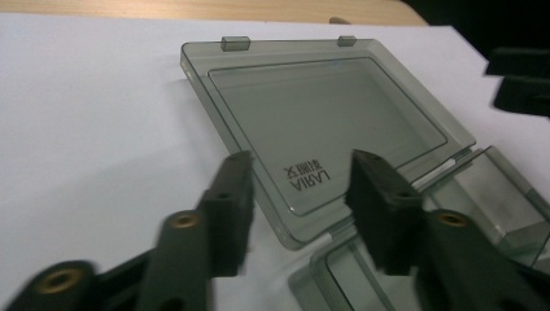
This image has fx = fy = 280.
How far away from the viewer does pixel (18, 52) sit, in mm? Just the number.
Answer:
152
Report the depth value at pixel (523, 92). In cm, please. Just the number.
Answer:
18.5
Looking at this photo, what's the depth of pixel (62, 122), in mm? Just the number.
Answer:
141
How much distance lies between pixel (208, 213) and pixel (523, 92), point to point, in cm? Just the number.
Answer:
22.1
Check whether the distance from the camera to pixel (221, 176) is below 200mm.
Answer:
Yes
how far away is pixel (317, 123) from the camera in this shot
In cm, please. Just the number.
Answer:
21.5
